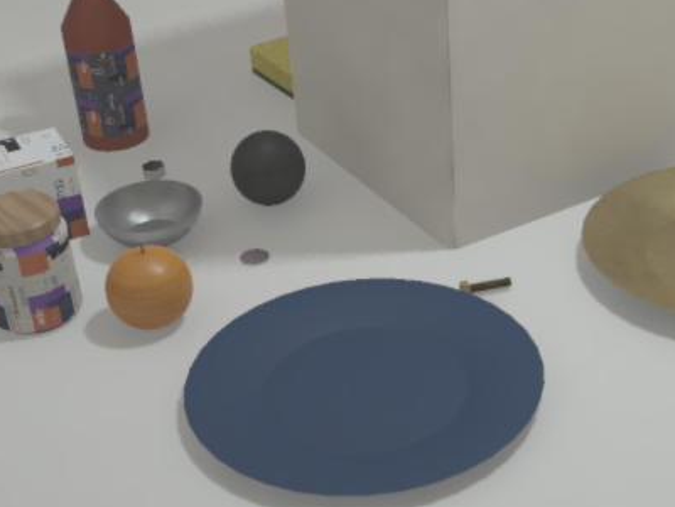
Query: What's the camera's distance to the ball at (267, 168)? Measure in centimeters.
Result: 119.8 centimeters
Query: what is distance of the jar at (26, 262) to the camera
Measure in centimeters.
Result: 105.4 centimeters
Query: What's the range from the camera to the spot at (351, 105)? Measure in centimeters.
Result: 123.2 centimeters
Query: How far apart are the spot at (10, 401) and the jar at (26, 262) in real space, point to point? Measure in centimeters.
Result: 10.6 centimeters
